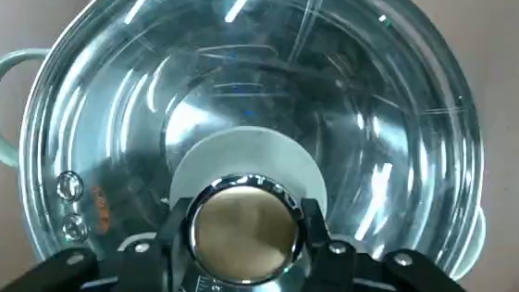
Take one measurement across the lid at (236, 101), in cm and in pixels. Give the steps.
Physical span ≈ 22.2 cm
Edge pixels: (31, 94), (475, 110)
Span in pixels = √((475 − 31)² + (110 − 94)²) = 444 px
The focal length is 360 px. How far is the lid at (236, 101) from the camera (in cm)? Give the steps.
Distance from the camera = focal length × physical span ÷ span in pixels = 360 × 22.2 ÷ 444 = 18.0 cm
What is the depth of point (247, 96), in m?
0.204
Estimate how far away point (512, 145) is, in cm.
34.8
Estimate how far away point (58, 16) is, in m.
0.308
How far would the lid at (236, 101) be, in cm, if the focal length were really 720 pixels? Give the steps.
Distance from the camera = focal length × physical span ÷ span in pixels = 720 × 22.2 ÷ 444 = 36.0 cm
